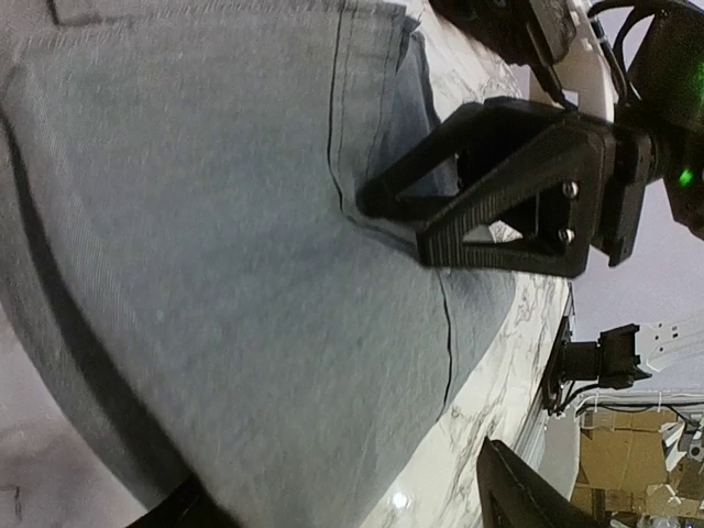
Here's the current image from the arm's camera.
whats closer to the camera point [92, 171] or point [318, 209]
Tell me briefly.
Closer: point [92, 171]
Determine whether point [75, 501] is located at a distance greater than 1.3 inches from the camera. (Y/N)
Y
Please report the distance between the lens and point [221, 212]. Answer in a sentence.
I'd estimate 4.4 inches.
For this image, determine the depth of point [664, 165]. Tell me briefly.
6.4 inches, roughly.
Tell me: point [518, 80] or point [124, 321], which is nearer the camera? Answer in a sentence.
That's point [124, 321].
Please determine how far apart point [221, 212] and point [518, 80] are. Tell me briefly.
roughly 24.4 inches
